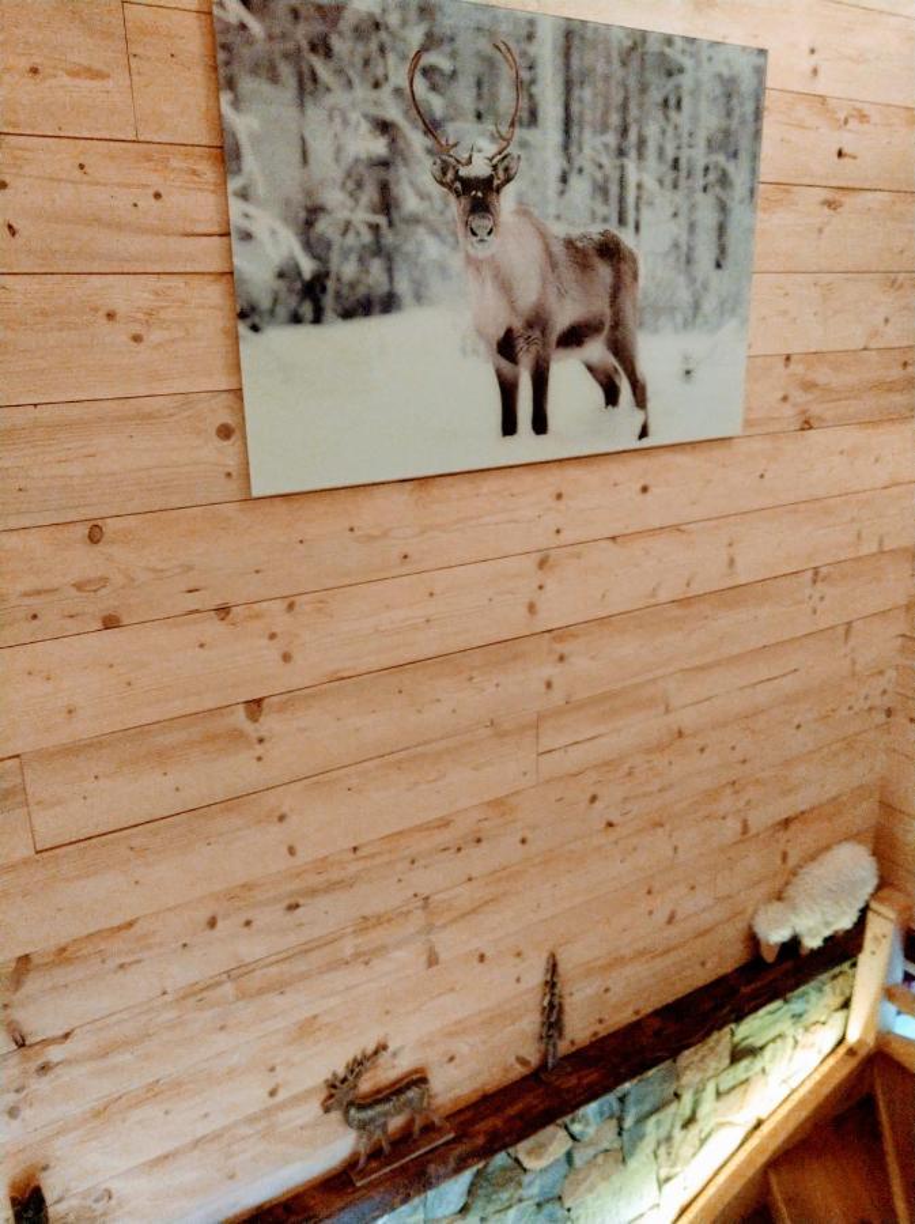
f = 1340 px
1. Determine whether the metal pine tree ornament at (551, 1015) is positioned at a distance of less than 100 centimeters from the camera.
nope
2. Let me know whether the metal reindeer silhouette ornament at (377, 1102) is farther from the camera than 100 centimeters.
yep
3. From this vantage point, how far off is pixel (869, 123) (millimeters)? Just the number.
2263
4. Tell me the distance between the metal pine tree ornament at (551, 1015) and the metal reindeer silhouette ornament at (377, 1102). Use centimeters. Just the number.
36.3
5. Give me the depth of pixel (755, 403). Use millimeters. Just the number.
2290
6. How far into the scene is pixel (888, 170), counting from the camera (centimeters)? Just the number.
232.0
